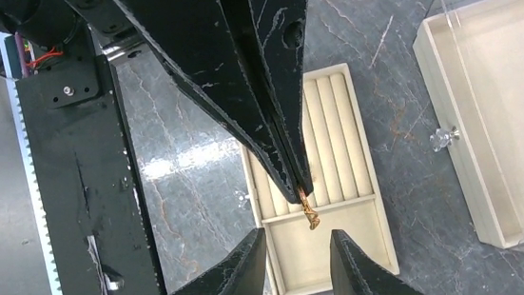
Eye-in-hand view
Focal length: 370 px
Pushing the crystal knob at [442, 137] from its left side in the image, would it travel toward the edge or the middle of the photo?
the edge
If the crystal knob were moved to the opposite side of the gripper, would it then be to the left of the gripper from the camera's view?
yes
